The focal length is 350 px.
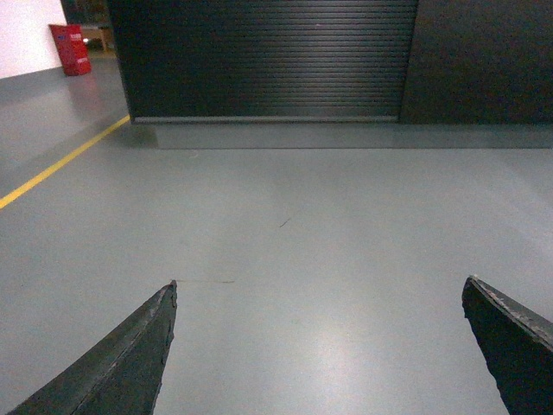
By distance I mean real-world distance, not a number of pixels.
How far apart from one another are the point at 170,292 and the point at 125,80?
177.3 cm

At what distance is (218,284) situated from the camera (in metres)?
0.951

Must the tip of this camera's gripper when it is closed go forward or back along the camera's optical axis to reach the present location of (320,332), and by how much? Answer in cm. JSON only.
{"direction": "forward", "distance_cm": 70.7}

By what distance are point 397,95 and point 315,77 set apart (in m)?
0.380

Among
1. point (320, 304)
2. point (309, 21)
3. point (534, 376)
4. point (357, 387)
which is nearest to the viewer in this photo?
point (534, 376)

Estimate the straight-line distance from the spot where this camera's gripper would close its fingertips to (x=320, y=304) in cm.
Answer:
81.4

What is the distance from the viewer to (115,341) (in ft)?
0.250

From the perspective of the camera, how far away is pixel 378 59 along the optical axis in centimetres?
150.6

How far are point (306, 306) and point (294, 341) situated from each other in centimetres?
11.1

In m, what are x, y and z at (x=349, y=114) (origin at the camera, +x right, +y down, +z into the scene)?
(0.314, -0.472, 1.635)

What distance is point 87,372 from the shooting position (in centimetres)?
6.8

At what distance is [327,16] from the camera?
1.429 m

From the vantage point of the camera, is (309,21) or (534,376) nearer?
(534,376)

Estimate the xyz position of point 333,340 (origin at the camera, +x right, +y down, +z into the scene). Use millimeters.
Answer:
(116, 286, 788)

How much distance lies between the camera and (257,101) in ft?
5.337

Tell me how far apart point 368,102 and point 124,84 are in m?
1.139

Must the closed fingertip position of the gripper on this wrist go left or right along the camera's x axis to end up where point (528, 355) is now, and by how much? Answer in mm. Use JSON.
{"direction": "right", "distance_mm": 44}

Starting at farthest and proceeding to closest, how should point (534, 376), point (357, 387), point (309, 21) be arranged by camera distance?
point (309, 21) > point (357, 387) > point (534, 376)

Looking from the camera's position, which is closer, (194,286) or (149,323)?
(149,323)

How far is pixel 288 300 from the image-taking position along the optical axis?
2.944ft

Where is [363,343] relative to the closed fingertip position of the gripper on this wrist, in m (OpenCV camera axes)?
(0.172, 0.269, 0.679)

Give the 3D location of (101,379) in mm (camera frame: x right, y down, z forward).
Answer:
(-35, 32, 66)

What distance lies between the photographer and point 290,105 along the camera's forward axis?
1.629 meters

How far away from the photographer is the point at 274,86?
1.592 meters

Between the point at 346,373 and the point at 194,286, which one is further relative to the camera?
the point at 194,286

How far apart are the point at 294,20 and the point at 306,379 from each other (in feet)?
4.488

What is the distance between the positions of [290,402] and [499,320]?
67.2 centimetres
